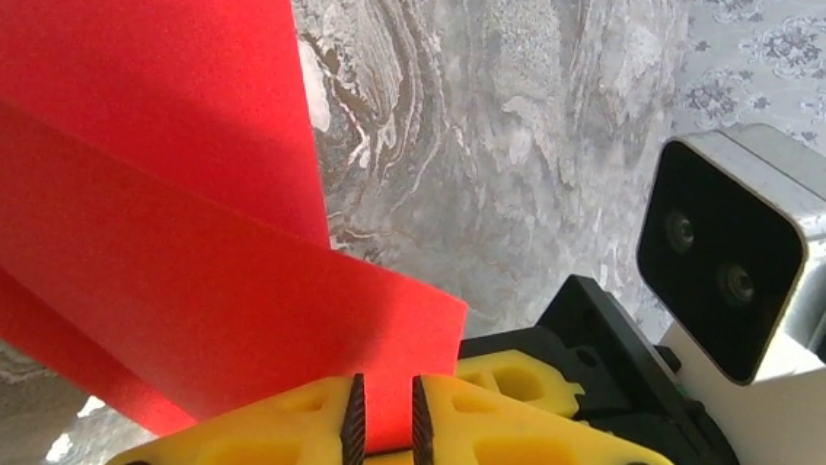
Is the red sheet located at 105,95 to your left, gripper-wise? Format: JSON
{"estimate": true}

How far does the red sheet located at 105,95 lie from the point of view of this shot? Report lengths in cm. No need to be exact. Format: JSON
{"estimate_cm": 8}

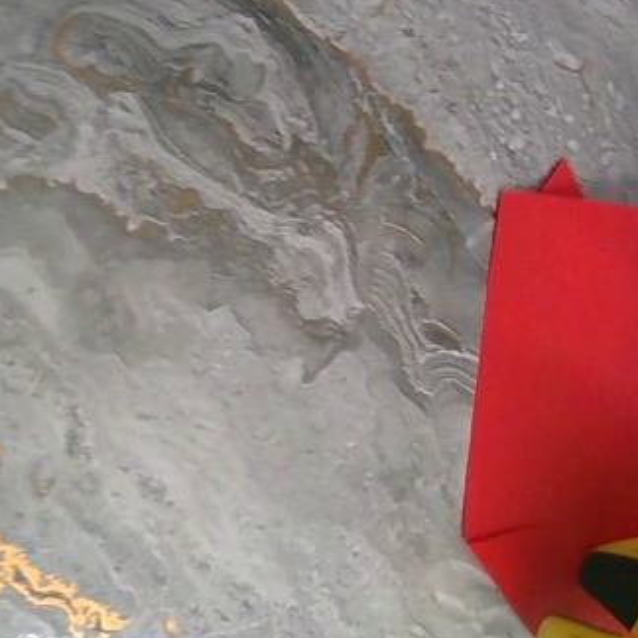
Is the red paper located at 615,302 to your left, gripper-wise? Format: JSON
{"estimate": false}

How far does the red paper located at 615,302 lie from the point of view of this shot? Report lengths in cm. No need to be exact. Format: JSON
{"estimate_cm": 24}

